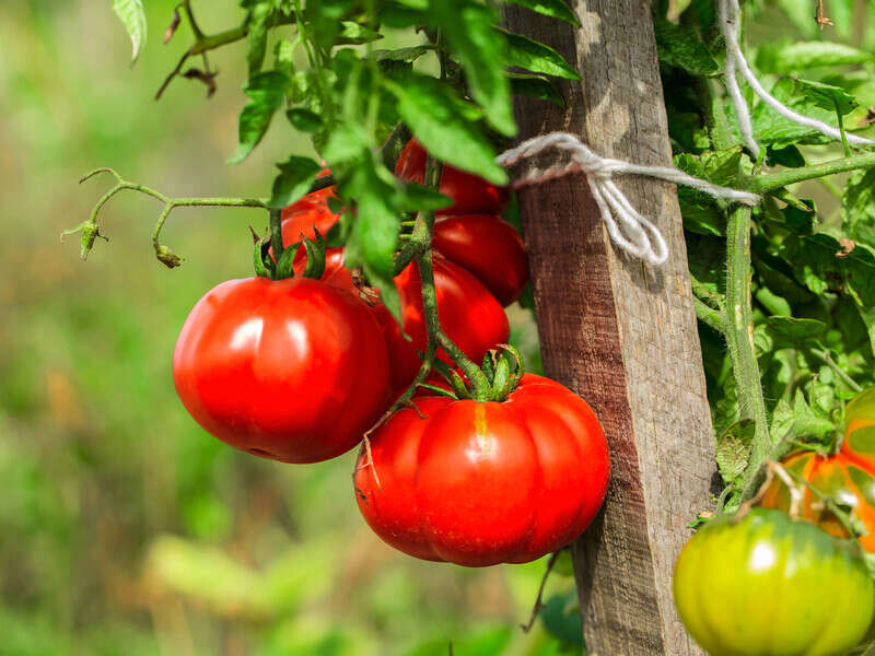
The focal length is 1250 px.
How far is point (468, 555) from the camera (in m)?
0.417
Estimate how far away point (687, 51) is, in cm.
46.9
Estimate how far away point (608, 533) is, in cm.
47.3
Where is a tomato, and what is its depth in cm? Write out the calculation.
Position in the image: (486, 475)
Edge pixels: (357, 496), (608, 455)
Apparent span = √((608 - 357)² + (496 - 455)²) = 254 px
Actual span ≈ 8.5 cm
Depth = focal length · actual span / apparent span = 1250 · 8.5 / 254 = 41.8 cm
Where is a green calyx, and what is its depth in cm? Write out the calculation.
Position in the image: (493, 373)
Edge pixels: (429, 388), (524, 367)
Apparent span = √((524 - 429)² + (388 - 367)²) = 97 px
Actual span ≈ 3.4 cm
Depth = focal length · actual span / apparent span = 1250 · 3.4 / 97 = 43.8 cm
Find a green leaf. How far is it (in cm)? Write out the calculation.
Position in the image: (444, 127)
Edge pixels: (388, 81), (502, 184)
Apparent span = √((502 - 388)² + (184 - 81)²) = 154 px
Actual span ≈ 4.2 cm
Depth = focal length · actual span / apparent span = 1250 · 4.2 / 154 = 34.1 cm
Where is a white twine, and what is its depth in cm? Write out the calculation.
Position in the image: (610, 194)
Edge pixels: (508, 150), (755, 205)
Apparent span = √((755 - 508)² + (205 - 150)²) = 253 px
Actual span ≈ 9.0 cm
Depth = focal length · actual span / apparent span = 1250 · 9.0 / 253 = 44.5 cm
